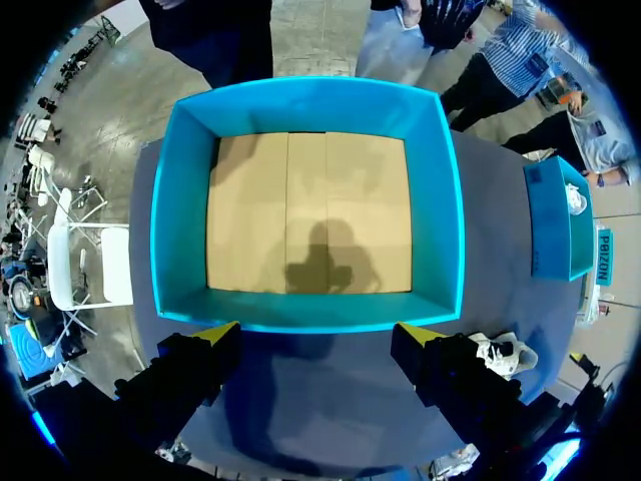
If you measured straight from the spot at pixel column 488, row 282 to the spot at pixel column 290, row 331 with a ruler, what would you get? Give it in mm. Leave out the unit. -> 419
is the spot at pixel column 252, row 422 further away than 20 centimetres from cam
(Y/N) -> Y
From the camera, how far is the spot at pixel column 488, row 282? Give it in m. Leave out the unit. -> 0.345
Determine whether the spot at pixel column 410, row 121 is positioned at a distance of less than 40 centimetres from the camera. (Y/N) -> Y
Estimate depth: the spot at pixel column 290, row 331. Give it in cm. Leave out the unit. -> 20.2
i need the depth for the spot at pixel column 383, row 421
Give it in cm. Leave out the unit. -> 34.1
